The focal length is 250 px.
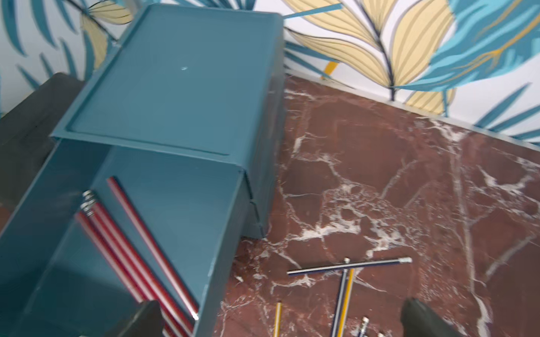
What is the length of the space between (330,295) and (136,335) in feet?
1.106

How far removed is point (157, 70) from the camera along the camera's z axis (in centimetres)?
27.9

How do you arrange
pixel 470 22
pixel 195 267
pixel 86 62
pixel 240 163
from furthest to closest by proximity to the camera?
pixel 86 62 > pixel 470 22 > pixel 195 267 > pixel 240 163

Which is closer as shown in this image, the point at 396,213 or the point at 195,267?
the point at 195,267

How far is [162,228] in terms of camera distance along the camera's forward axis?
0.271 m

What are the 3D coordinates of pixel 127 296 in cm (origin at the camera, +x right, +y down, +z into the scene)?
(-13.5, 11.4, 24.7)

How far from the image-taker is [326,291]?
14.56 inches

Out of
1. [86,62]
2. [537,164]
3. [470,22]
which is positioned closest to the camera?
[470,22]

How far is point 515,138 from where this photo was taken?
488 millimetres

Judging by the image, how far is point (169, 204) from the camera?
0.922 ft

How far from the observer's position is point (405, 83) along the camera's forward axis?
511 millimetres

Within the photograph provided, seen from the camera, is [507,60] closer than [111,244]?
No

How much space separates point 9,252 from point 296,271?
30.5 cm

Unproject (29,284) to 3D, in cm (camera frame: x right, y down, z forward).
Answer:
(-22.2, 10.0, 24.4)

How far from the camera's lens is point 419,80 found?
0.492m

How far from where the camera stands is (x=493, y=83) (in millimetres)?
437

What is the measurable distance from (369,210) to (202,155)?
12.25 inches

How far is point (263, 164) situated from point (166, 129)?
11.1 cm

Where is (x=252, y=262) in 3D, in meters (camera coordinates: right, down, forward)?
(-0.026, 0.135, 0.395)

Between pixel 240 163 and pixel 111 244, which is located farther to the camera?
pixel 111 244

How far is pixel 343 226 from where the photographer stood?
1.350 ft

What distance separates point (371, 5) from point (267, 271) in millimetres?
450

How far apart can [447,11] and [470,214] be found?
30.7cm
